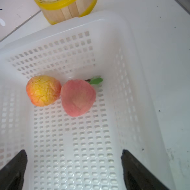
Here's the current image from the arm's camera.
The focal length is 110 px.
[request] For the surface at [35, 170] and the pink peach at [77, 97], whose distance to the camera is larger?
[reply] The surface at [35, 170]
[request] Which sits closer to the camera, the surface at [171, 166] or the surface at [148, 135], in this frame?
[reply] The surface at [148, 135]
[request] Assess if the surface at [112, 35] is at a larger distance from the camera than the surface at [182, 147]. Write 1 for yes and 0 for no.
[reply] 0
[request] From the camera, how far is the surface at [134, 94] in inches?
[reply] 5.2 inches
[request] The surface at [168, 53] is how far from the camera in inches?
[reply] 9.2 inches
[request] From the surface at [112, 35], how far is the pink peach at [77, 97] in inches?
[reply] 4.0 inches
